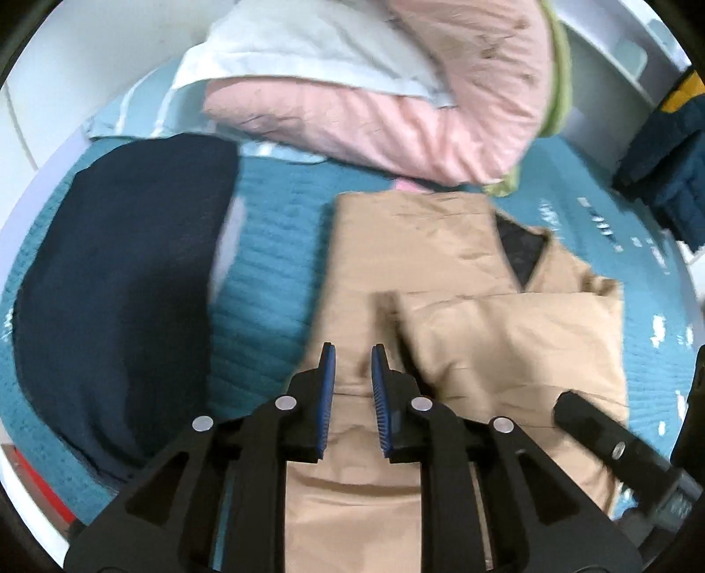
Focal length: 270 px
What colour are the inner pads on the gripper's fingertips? The inner pads on the gripper's fingertips are blue.
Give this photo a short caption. Robot gripper above clothing on a bed
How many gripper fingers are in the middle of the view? Two fingers
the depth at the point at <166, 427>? ~12.0cm
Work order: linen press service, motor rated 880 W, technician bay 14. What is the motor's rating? The motor is rated at 880 W.
